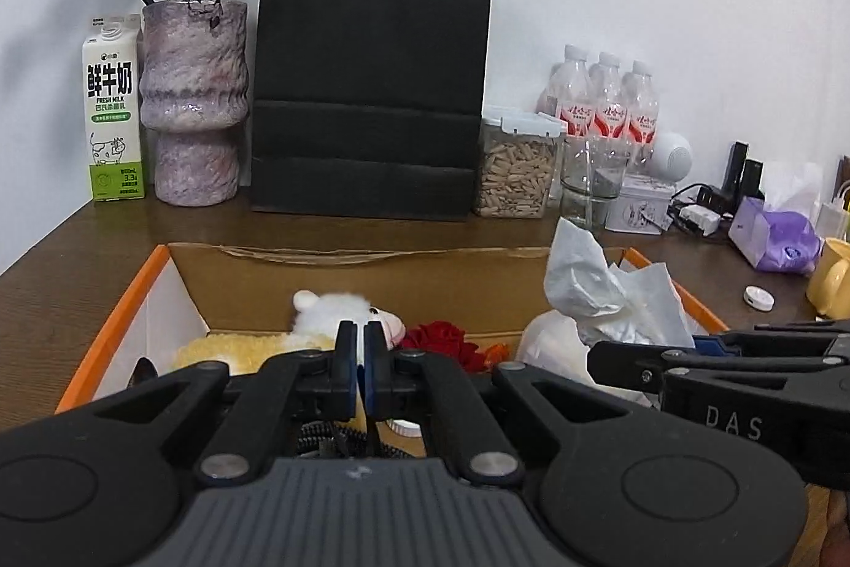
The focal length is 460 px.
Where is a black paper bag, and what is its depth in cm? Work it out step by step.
Pixel: (371, 78)
Opposite edges: (253, 68), (484, 81)
Span in the image = sqrt((484 - 253)^2 + (81 - 68)^2) = 231 px
Real span: about 25.4 cm
Distance from the camera = focal length * real span / span in the image = 460 * 25.4 / 231 = 50.6 cm
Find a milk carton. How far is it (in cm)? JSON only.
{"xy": [113, 115], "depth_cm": 49.3}
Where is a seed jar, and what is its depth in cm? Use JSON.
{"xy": [515, 171], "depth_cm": 52.7}
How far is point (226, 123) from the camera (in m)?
0.494
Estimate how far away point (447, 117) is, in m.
0.495
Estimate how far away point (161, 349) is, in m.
0.223
